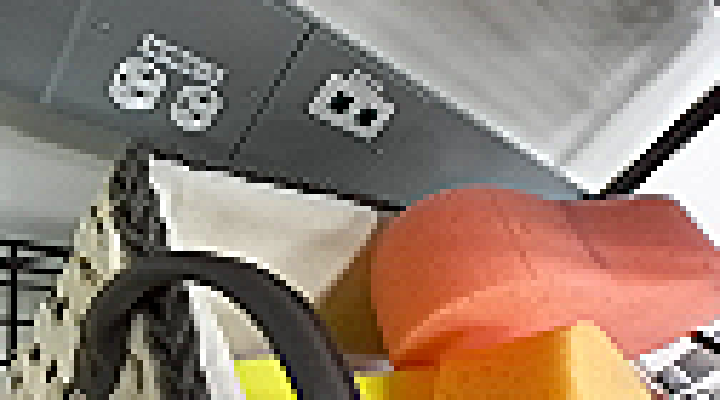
- Work out how far point column 322, row 140 is from the camera's viewpoint.
- About 40.3 centimeters.
- which one is more distant the dark loop handle @ column 311, row 345 or point column 385, row 122
- Point column 385, row 122.
- I'm trying to figure out if point column 145, row 231 or point column 705, row 71 is closer to the camera. Which?
- Point column 145, row 231.
- Which is nearer to the camera, would you say: point column 288, row 351 or point column 637, row 122?
- Point column 288, row 351.
- Depth of point column 437, row 82 from the viewer?
- About 48.7 centimeters.
